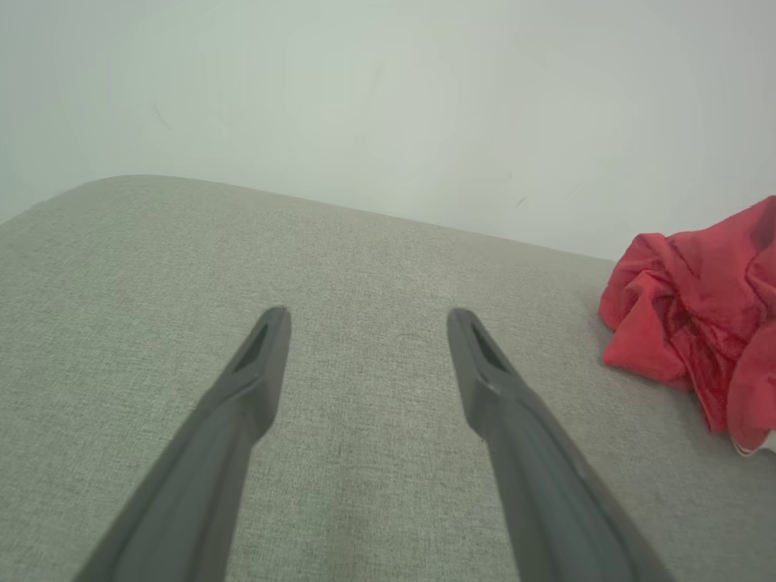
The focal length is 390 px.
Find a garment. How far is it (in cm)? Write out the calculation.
Pixel: (722, 301)
Edges: (700, 230), (763, 447)
Size in the image = √((763 − 700)² + (447 − 230)²) = 226 px
Physical size ≈ 14.2 cm
Depth = focal length × physical size / size in the image = 390 × 14.2 / 226 = 24.5 cm
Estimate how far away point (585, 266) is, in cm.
42.9
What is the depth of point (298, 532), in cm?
16.9
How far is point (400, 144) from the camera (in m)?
0.585
